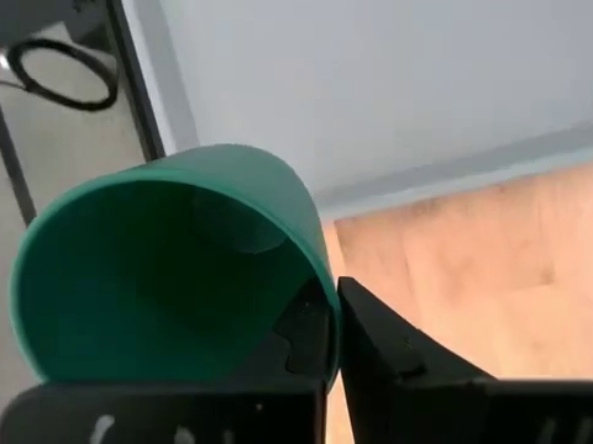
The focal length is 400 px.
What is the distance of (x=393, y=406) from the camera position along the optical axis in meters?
0.060

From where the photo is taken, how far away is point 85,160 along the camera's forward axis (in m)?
1.276

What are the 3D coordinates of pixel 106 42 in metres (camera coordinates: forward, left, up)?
(0.291, 0.138, 0.131)

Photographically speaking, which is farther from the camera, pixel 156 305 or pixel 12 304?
pixel 156 305

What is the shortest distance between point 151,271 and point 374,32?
20.9cm

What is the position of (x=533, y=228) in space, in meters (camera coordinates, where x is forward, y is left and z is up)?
(0.253, -0.151, -0.004)

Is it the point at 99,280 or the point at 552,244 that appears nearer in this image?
the point at 99,280

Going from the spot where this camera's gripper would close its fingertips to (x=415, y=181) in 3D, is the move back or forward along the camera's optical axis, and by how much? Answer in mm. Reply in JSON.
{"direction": "forward", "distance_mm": 150}

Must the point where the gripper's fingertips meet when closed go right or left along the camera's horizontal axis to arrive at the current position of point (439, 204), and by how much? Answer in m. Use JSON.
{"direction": "right", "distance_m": 0.085}

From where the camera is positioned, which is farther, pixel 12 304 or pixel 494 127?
pixel 494 127

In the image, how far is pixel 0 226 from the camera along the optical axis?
4.668ft

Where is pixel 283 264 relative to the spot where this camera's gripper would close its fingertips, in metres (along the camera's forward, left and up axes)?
(0.053, 0.016, 0.003)

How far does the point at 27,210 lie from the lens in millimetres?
1379

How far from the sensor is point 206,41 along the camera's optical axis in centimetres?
28.9

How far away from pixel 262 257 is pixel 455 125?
0.163m

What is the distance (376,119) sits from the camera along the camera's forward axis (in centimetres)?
26.7

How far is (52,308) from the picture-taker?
0.100m

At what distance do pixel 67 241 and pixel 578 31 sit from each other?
0.917ft

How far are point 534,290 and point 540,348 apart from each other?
4.1 cm

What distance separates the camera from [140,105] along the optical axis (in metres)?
0.291

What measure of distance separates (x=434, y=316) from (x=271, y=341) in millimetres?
240

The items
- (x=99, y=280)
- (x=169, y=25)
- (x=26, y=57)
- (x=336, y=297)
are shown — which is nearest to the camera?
(x=336, y=297)

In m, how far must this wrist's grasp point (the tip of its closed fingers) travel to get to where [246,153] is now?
0.053

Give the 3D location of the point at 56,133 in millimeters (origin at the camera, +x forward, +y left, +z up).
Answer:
(1283, 775, 285)

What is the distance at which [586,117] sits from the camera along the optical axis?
0.770 ft

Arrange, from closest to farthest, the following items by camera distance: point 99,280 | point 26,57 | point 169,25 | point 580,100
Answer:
1. point 99,280
2. point 580,100
3. point 169,25
4. point 26,57

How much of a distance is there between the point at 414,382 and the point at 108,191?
0.090 m
